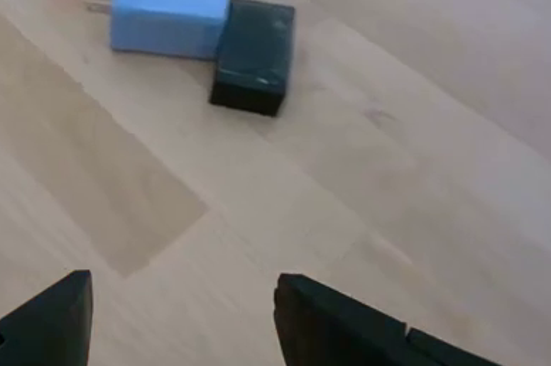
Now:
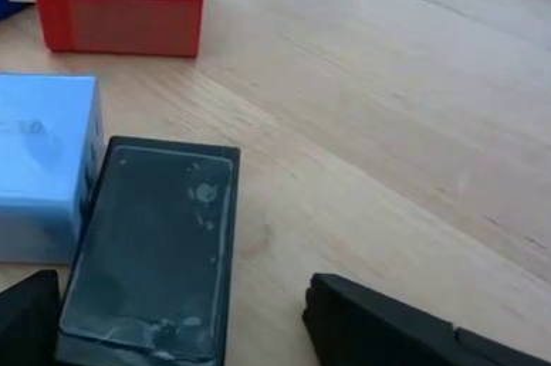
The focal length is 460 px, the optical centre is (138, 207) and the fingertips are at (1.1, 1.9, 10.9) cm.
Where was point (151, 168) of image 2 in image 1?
[258, 11]
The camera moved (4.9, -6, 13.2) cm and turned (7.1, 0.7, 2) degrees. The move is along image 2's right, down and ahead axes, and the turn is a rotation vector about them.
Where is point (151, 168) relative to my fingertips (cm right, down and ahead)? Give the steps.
In image 1: (258, 11)
Lens distortion: small
Corrected for the turn = (258, 11) rotated by (-7.1, -0.7, -2) degrees = (241, 72)
Shift in y = 72 - 168 = -96 px
Pixels from centre = 72 - 207 = -135 px
Depth = (focal length * move down - pixels from centre * move ahead) / shift = (460 * (-6) - (-135) * 13.2) / (-96) = (-2760 - (-1782)) / (-96) = -978 / (-96) = 10.2 cm
Right of the camera = (x - centre x) * depth / focal length = (151 - 138) * 10.2 / 460 = 0.3 cm
Down from the camera = (y - centre y) * depth / focal length = (168 - 207) * 10.2 / 460 = -0.9 cm
Offset = (right, down, depth) - fingertips = (0.3, -0.9, 10.2) - (1.1, 1.9, 10.9) = (-0.8, -2.8, -0.7) cm
Between the fingers? no
